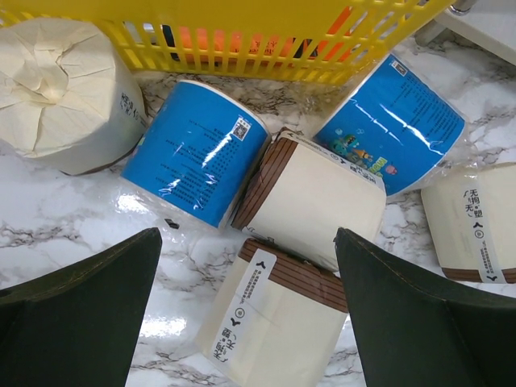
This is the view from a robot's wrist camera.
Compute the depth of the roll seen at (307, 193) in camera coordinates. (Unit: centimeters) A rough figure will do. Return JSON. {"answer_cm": 26}
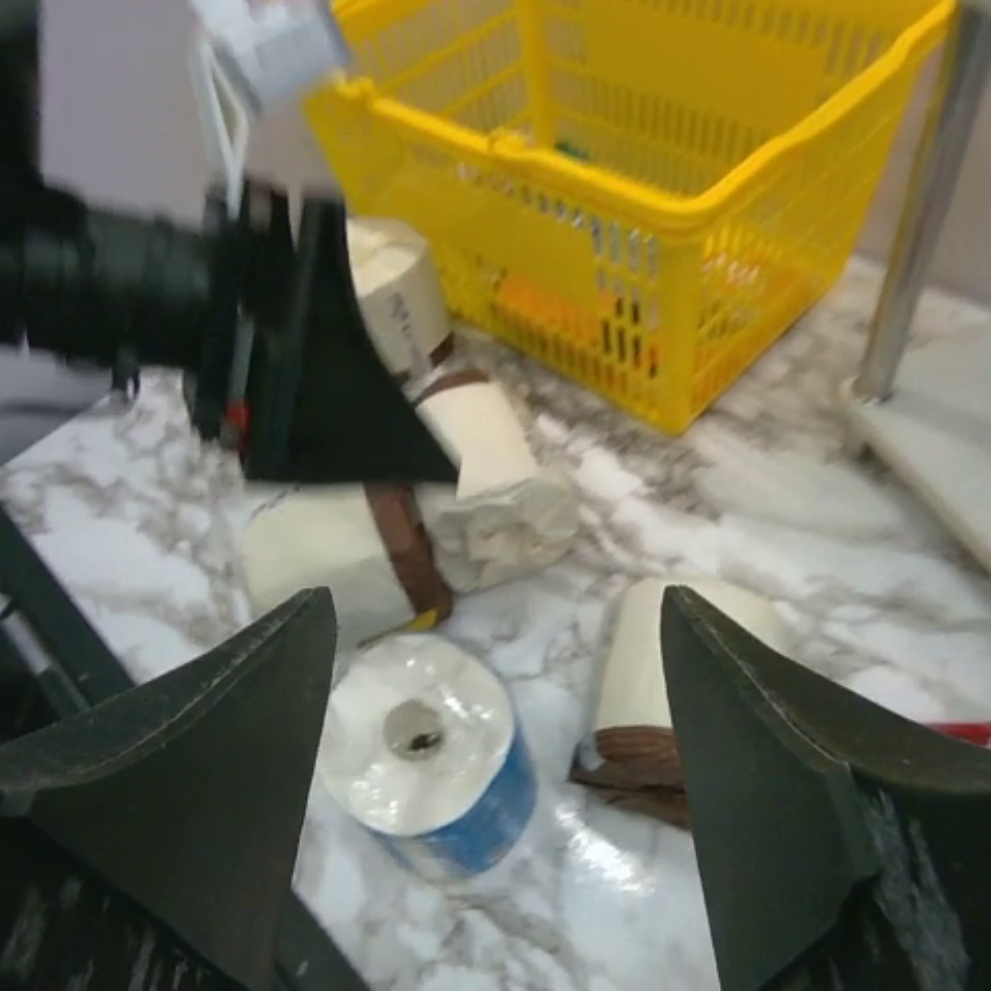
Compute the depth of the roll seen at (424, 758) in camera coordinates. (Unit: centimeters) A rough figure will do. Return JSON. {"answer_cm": 42}
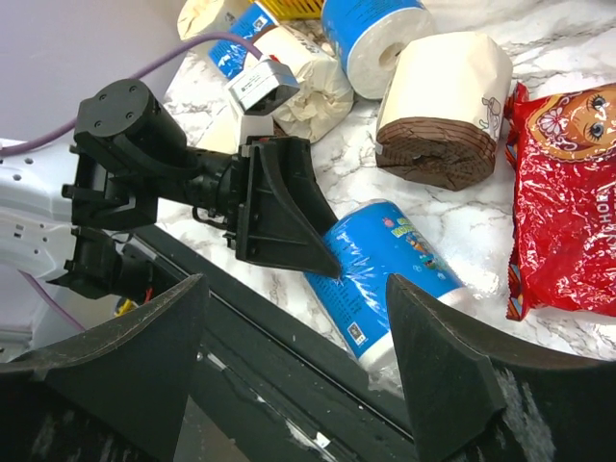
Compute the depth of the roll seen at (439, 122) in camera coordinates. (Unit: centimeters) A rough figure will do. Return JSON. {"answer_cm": 31}
